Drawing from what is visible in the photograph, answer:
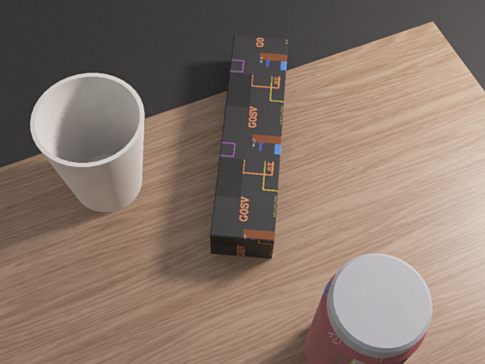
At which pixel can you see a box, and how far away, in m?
(250, 149), 0.511 m

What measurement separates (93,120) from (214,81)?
12.4 centimetres

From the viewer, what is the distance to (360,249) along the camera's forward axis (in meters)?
0.51

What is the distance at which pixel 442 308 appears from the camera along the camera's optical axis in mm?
490

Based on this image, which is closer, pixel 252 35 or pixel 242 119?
pixel 242 119

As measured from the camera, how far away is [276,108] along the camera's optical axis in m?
0.53

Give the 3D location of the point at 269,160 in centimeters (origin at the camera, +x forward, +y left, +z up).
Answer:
(50.7, -2.0, 1.6)

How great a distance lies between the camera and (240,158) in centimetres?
50.7

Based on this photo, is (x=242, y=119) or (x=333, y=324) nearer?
(x=333, y=324)

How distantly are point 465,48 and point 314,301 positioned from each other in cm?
28.3

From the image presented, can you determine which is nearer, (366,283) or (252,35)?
(366,283)

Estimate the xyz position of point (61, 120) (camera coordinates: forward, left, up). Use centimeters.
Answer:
(48.8, 13.2, 4.5)

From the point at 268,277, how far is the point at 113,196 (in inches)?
5.12

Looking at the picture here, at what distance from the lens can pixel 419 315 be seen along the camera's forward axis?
369 mm

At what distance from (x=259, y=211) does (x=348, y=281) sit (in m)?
0.12

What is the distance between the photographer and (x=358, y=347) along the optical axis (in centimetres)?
36.5

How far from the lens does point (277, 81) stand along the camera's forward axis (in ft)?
1.78

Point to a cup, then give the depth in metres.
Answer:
(92, 135), 0.520 metres

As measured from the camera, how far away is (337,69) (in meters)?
0.59
